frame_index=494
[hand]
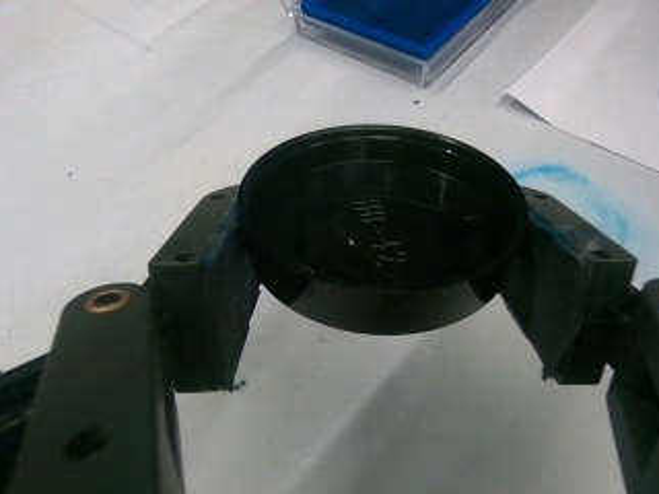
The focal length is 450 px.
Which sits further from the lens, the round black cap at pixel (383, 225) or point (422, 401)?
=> point (422, 401)
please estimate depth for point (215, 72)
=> 23.9 centimeters
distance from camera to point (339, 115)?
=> 20.6 centimeters
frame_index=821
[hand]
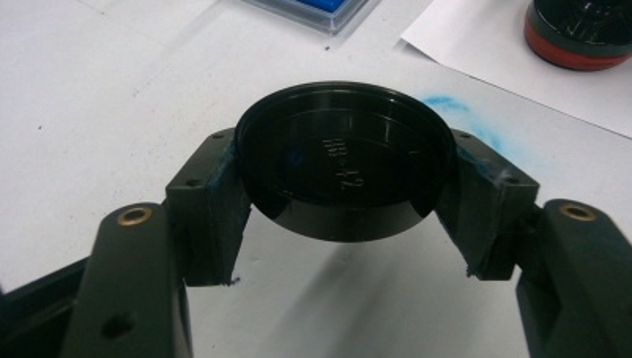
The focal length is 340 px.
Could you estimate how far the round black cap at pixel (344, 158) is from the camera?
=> 10.4 centimeters
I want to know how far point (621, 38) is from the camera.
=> 13.9 centimeters
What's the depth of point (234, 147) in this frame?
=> 9.2 centimeters
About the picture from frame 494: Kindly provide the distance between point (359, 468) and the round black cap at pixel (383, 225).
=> 7.1 centimeters
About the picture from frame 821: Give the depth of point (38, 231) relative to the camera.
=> 16.0 centimeters
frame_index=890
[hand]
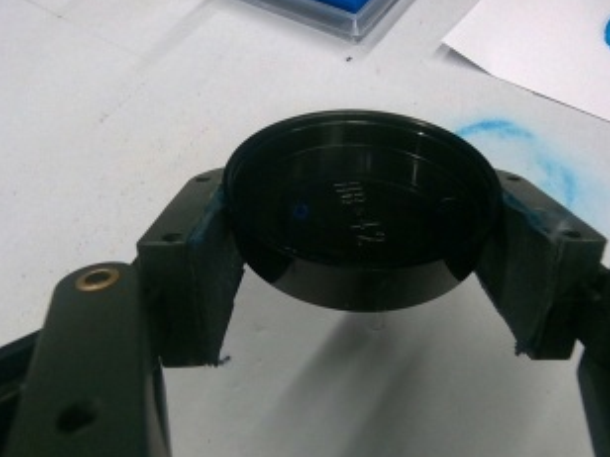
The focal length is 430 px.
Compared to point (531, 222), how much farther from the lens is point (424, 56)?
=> 11.0 centimeters
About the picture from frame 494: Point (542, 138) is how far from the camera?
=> 17.9 centimeters
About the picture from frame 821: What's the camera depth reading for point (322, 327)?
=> 12.4 centimeters
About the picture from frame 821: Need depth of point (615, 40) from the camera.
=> 13.9 centimeters
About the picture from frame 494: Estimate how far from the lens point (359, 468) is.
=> 12.8 centimeters
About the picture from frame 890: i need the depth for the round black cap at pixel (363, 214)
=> 9.2 centimeters
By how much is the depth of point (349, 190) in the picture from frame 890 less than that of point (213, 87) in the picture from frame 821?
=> 9.0 centimeters
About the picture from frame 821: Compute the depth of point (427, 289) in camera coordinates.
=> 12.5 centimeters
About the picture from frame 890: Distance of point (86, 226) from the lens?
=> 16.8 centimeters
